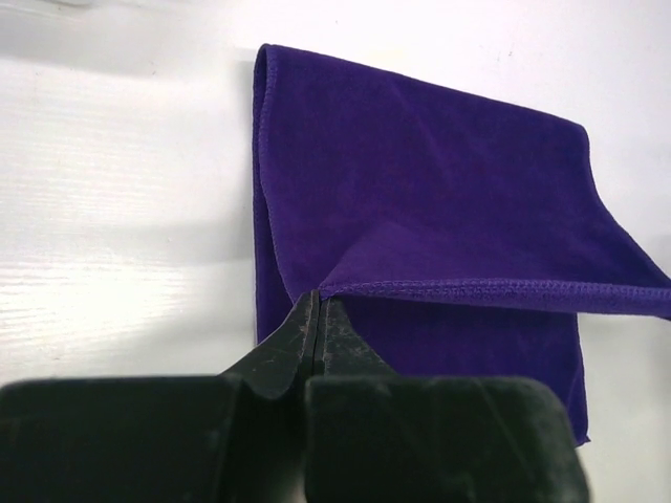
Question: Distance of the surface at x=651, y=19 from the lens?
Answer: It's 50.2 cm away.

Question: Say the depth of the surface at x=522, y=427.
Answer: I'd estimate 3.1 cm.

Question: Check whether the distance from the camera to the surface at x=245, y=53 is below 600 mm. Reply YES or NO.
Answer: YES

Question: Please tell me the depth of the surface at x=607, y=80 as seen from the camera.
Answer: Estimated at 44.5 cm.

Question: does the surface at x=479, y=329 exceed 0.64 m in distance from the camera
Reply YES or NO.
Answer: NO

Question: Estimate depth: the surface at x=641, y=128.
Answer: It's about 45.6 cm away.

